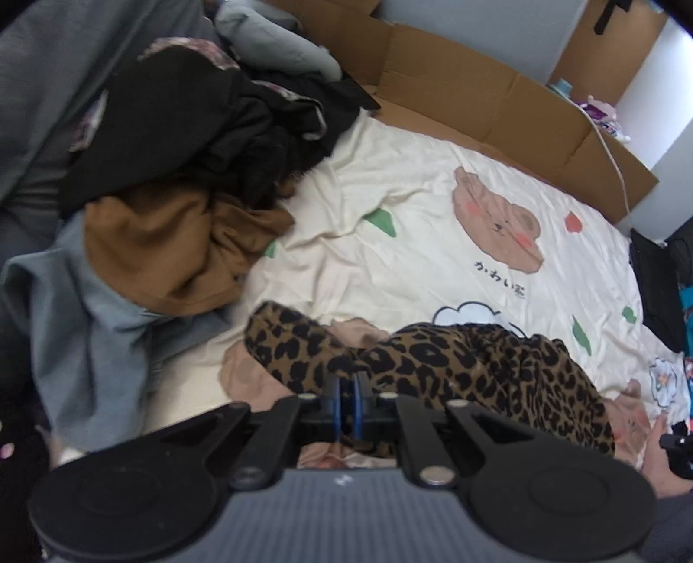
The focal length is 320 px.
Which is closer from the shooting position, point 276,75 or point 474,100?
point 276,75

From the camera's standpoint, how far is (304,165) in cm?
44.9

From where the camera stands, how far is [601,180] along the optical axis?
54.5 cm

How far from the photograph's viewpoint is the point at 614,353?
43.9 centimetres

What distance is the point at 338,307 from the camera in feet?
1.307

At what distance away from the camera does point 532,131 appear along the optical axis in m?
0.565

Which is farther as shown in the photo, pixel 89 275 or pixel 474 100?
pixel 474 100

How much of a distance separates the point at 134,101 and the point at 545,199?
755 millimetres

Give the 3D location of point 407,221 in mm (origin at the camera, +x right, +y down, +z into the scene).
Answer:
(99, -125, 474)

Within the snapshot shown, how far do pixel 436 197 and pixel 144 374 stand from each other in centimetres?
49.3

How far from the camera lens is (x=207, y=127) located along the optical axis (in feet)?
0.934

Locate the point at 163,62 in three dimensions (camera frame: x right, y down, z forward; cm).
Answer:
(-21.8, -29.4, 26.0)

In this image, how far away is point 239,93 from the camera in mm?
309

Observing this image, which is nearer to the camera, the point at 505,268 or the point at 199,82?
the point at 199,82

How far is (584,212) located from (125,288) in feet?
2.870

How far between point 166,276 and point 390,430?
27.0cm

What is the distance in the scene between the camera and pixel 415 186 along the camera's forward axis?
507mm
